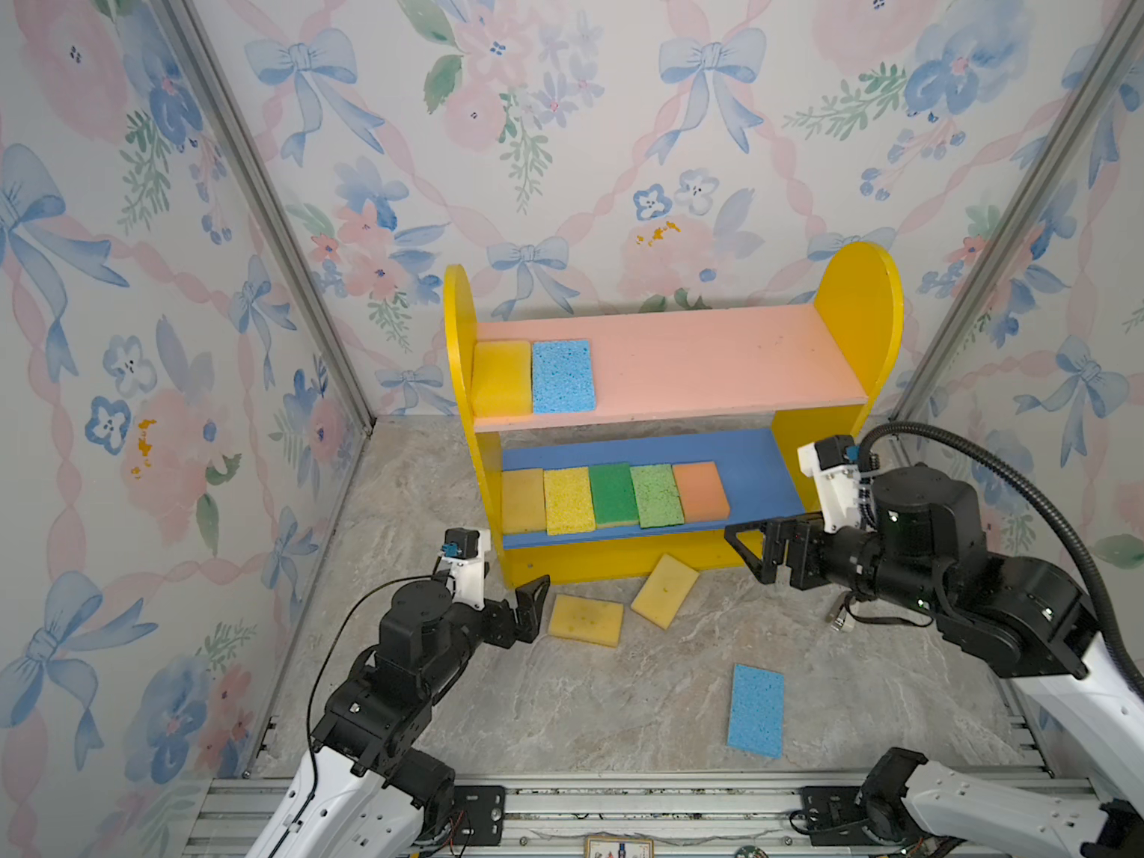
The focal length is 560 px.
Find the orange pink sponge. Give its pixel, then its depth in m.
(700, 488), 0.906 m
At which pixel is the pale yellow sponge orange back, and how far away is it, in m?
(671, 583), 0.960 m
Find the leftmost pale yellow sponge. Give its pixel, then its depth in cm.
(600, 621), 91.7 cm
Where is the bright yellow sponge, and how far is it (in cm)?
(567, 490), 91.2 cm
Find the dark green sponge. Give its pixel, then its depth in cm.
(614, 507), 89.2 cm
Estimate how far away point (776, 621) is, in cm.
93.7
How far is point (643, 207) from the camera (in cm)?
92.0
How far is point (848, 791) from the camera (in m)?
0.77
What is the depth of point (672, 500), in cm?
89.1
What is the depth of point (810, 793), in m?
0.77
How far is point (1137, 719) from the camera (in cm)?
38.5
